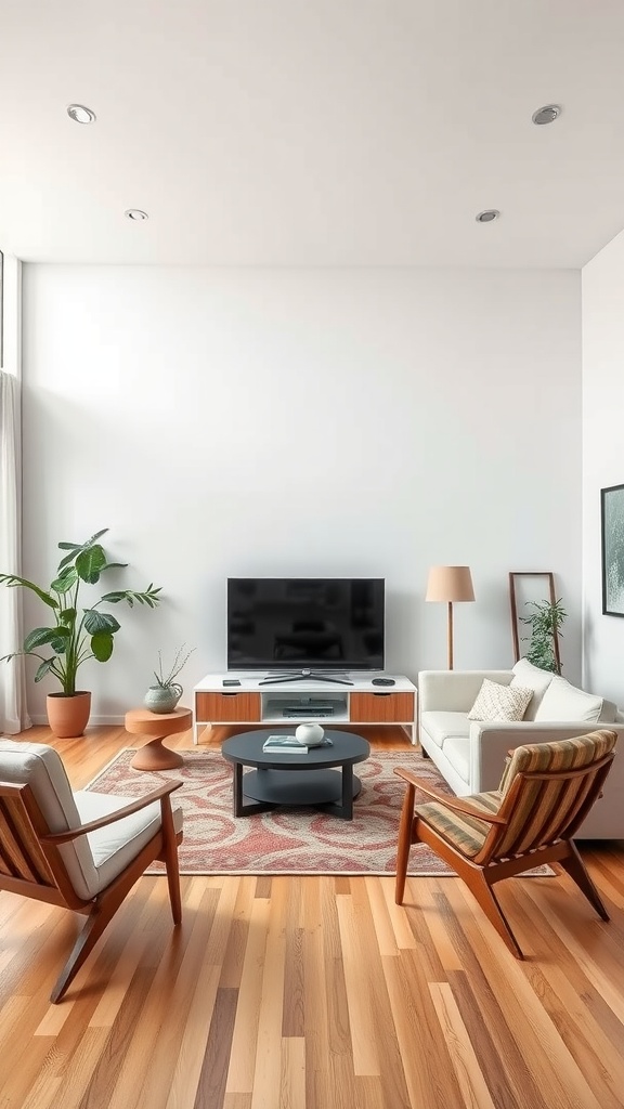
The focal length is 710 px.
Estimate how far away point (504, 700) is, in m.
4.13
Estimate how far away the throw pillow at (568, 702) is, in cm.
361.9
